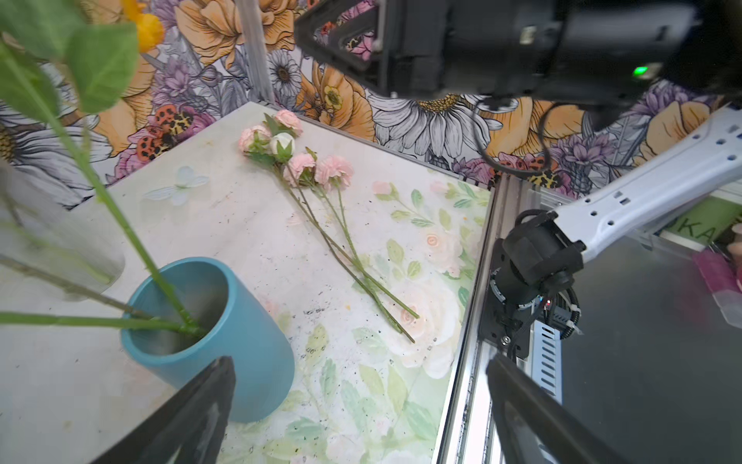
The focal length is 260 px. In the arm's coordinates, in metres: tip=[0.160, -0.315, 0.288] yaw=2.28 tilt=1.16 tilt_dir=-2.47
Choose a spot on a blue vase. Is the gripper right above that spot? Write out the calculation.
Blue vase: at (245, 335)
Where the gripper would land: (345, 428)
Error right in the image ≈ -0.081 m
Error up in the image ≈ 0.043 m
Image right, in the arm's axes = (cos(yaw), sin(yaw)) = (cos(2.28), sin(2.28)) = (-0.651, 0.759)
Image up, in the arm's axes = (-sin(yaw), cos(yaw)) = (-0.759, -0.651)
Move = error right × image right + error up × image up = -0.081 × (-0.651, 0.759) + 0.043 × (-0.759, -0.651) = (0.020, -0.089) m
Target = tip + move = (0.160, -0.315) + (0.020, -0.089) = (0.180, -0.404) m
Length of the move = √(0.020² + (-0.089)²) = 0.091 m
Lined up (within 0.02 m)? 0.091 ≥ 0.02, so no
